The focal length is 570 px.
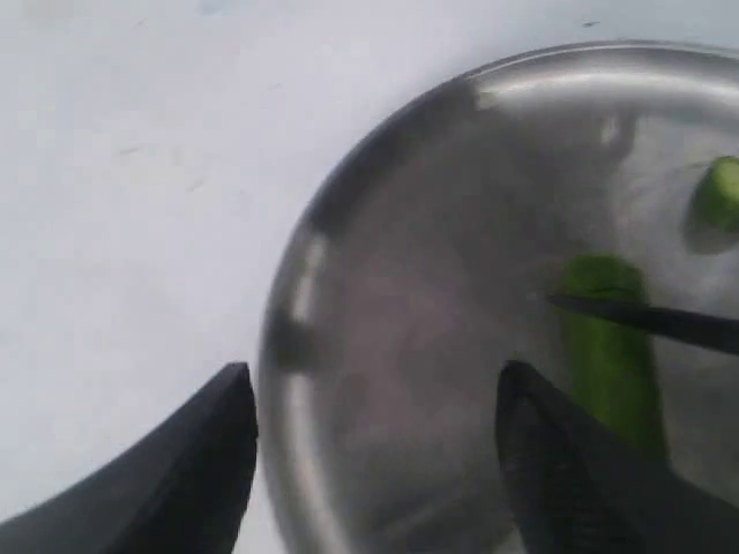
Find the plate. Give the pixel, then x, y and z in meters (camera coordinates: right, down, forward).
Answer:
[404,290], at (0.013, 0.014, 0.206)

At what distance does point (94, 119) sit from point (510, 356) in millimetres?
215

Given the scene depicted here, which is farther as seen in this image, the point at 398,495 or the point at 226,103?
the point at 226,103

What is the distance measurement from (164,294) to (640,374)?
0.17 metres

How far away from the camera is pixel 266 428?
18.5 cm

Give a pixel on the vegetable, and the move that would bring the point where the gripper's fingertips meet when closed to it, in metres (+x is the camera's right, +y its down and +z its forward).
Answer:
(606, 347), offset (0.076, 0.000, 0.067)

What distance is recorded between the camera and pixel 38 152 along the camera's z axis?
26.5 cm

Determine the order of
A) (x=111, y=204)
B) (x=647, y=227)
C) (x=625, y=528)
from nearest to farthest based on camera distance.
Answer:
(x=625, y=528) < (x=647, y=227) < (x=111, y=204)

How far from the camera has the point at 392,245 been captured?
0.21 meters

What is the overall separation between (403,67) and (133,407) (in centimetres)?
17.7

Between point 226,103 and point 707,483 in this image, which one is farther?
point 226,103

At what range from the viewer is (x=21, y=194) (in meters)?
0.26

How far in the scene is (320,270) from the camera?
0.21 m

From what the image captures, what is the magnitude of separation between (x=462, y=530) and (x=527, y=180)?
0.407ft

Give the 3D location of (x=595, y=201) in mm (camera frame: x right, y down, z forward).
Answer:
(84, -18, 211)

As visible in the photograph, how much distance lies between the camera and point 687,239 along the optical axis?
20.0 centimetres

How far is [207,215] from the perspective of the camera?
23.6 centimetres

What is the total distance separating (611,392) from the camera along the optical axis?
0.18 meters

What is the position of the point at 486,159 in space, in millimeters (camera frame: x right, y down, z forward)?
(46, -36, 221)
